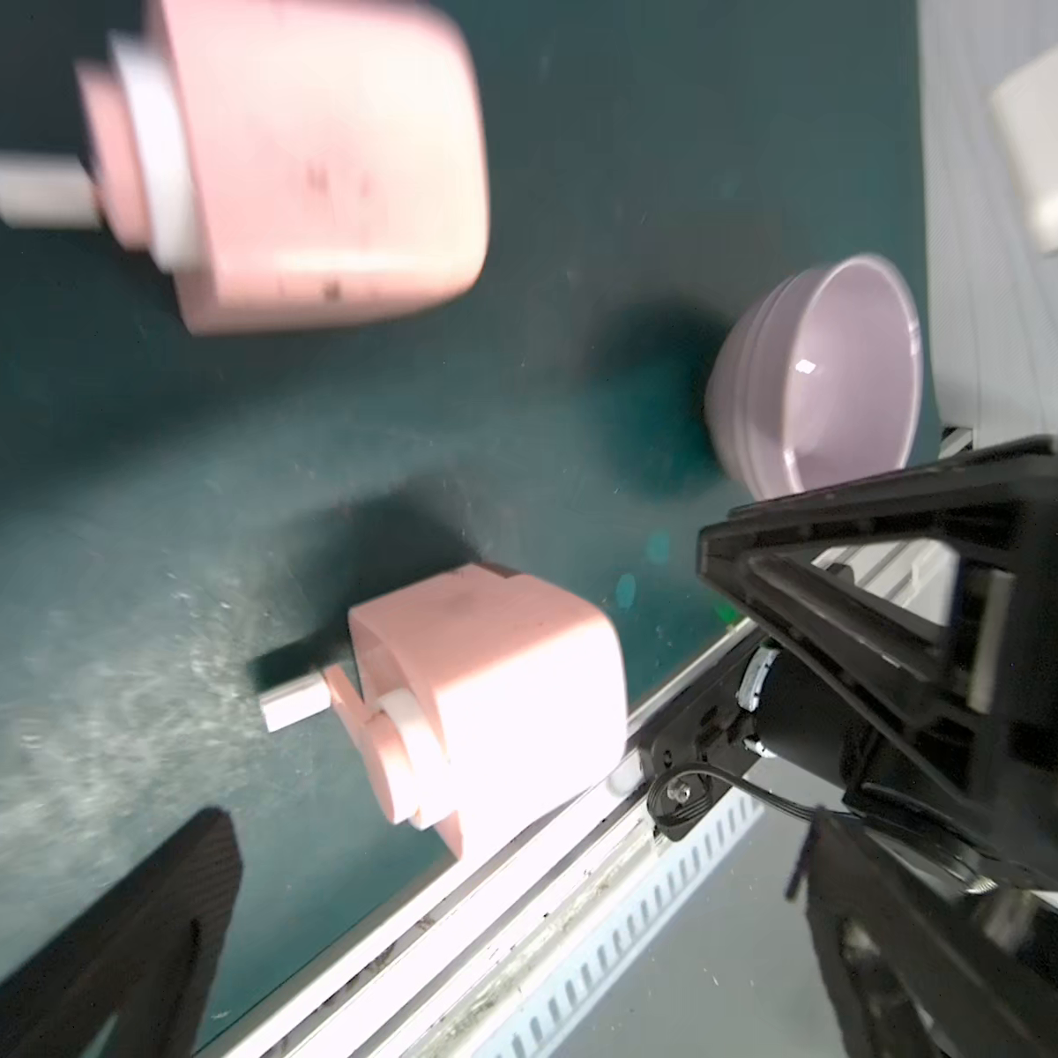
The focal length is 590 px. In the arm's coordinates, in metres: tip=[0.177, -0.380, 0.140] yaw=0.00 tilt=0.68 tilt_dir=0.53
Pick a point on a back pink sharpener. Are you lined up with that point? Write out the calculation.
Back pink sharpener: at (484, 721)
Where the gripper would land if it went straight down: (301, 631)
Error right in the picture ≈ 0.026 m
Error up in the picture ≈ -0.007 m
Picture right, in the arm's axes = (cos(yaw), sin(yaw)) = (cos(0.00), sin(0.00)) = (1.000, 0.000)
Picture up, in the arm's axes = (-sin(yaw), cos(yaw)) = (0.000, 1.000)
Move = error right × picture right + error up × picture up = 0.026 × (1.000, 0.000) + (-0.007) × (0.000, 1.000) = (0.026, -0.007) m
Target = tip + move = (0.177, -0.380) + (0.026, -0.007) = (0.203, -0.387) m
Distance to move = √(0.026² + (-0.007)²) = 0.027 m
Lined up (within 0.02 m)? 0.027 ≥ 0.02, so no
